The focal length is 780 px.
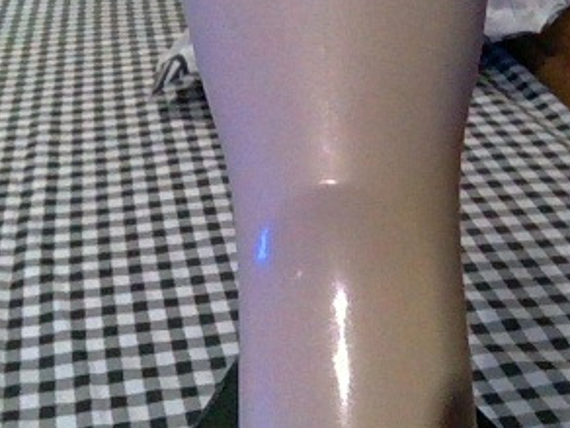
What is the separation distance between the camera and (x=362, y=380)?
7.2 cm

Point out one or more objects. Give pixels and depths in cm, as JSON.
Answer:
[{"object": "glossy pale pink brush handle", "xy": [334, 120], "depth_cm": 8.0}]

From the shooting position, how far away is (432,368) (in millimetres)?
74

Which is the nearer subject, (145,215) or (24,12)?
(145,215)

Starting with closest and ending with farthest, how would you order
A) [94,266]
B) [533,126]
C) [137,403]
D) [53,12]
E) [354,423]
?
[354,423]
[137,403]
[94,266]
[533,126]
[53,12]

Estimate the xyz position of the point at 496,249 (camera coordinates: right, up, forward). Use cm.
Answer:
(16.3, -2.7, 60.2)

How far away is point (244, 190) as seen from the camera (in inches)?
3.33

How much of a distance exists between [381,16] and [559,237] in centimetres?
56.8

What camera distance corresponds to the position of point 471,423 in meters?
0.08

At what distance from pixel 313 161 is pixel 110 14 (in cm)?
101.4

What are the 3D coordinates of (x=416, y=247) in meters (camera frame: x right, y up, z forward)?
(0.013, -0.003, 0.077)

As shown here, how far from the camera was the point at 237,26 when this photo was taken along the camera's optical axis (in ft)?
0.29

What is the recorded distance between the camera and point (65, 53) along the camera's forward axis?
925 millimetres

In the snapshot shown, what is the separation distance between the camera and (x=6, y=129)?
775mm

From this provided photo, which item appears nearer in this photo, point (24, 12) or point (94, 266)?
point (94, 266)

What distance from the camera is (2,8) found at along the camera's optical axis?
1.06 metres
